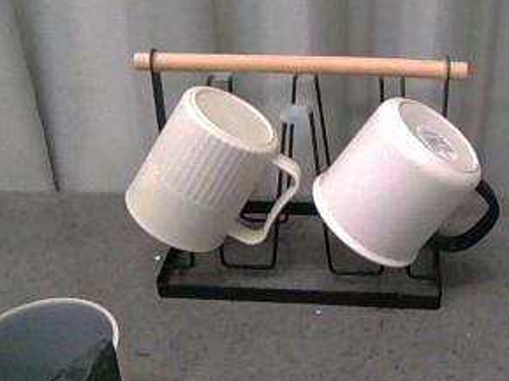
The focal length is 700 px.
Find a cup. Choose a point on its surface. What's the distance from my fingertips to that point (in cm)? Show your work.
Where the fingertips would meet: at (392, 358), depth ≈ 10.0 cm
Cup: at (208, 157), depth ≈ 47.5 cm
Forward = object depth − fingertip depth = 47.5 − 10.0 = 37.5 cm
Right of the fingertips ≈ -9.5 cm
Down from the fingertips ≈ -5.1 cm
Distance = √(forward² + right² + down²) = √(37.5² + (-9.5)² + (-5.1)²) = 39.0 cm
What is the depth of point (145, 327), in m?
0.530
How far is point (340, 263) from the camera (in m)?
0.590
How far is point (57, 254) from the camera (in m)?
0.612
